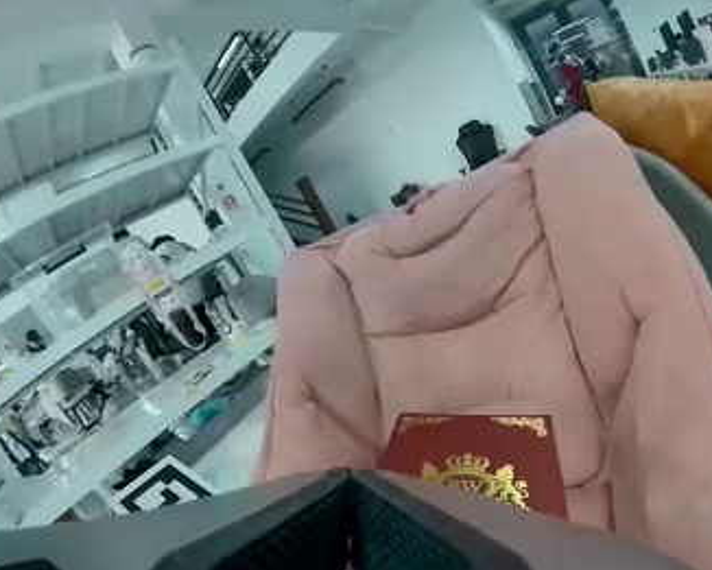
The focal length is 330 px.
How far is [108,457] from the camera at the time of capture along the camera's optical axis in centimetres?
84.7

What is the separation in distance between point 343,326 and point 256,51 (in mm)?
4845

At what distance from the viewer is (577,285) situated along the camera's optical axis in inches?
15.44

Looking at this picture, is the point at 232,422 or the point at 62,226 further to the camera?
the point at 232,422

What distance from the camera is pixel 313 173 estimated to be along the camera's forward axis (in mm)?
5612

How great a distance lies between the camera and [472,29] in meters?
3.42

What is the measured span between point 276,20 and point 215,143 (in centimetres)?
209.6

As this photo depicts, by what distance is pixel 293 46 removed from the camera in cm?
355.4

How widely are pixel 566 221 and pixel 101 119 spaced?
180.7 cm

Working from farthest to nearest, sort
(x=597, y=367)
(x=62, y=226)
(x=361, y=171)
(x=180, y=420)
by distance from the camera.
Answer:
(x=361, y=171), (x=180, y=420), (x=62, y=226), (x=597, y=367)

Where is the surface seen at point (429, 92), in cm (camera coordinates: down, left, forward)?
(-259.1, -97.7, 406.1)

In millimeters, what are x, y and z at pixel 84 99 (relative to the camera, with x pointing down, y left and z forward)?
(-766, 1091, 1016)

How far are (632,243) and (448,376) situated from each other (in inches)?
12.98

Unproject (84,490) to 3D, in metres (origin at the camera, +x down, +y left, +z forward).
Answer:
(0.641, 0.868, 0.754)

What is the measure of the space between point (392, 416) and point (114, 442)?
107.4 centimetres

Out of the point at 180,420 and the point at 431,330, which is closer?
the point at 431,330

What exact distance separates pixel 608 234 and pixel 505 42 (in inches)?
198.57

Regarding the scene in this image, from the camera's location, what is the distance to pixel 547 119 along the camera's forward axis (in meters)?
3.69

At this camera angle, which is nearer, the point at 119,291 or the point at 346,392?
the point at 346,392

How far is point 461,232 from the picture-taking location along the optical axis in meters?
0.50

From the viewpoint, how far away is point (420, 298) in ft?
1.78

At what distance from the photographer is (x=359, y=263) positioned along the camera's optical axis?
60.4 centimetres

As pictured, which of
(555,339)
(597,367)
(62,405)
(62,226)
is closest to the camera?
(597,367)
